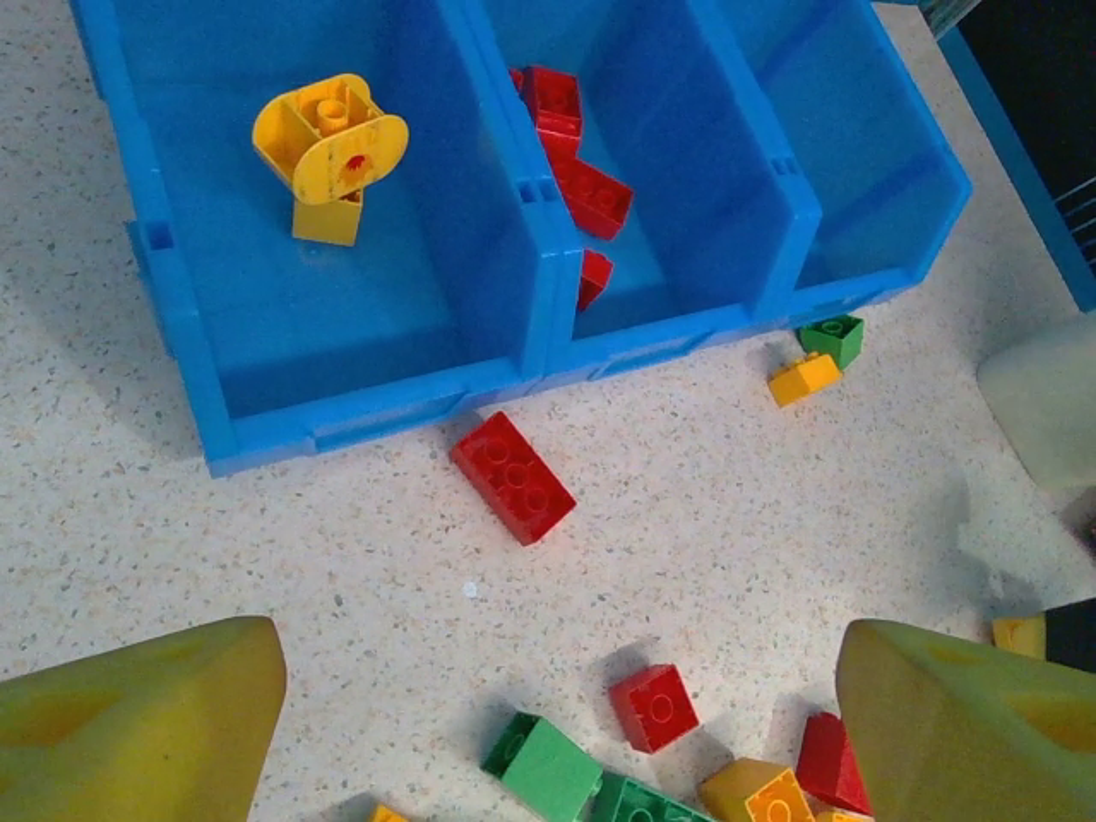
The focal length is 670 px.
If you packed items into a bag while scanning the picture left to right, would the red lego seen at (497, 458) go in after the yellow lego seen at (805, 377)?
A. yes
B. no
B.

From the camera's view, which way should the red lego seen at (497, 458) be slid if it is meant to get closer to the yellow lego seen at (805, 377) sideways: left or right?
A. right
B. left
A.

